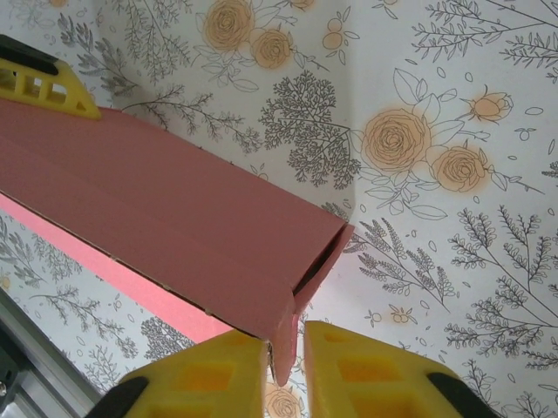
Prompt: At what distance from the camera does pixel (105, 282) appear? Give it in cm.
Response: 29.2 cm

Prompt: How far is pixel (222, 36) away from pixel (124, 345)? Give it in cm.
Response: 26.3 cm

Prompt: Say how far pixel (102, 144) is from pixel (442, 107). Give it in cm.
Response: 19.1 cm

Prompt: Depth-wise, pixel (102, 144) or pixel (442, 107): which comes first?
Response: pixel (102, 144)

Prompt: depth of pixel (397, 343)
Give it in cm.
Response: 21.6 cm

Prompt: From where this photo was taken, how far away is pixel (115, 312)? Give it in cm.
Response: 29.0 cm

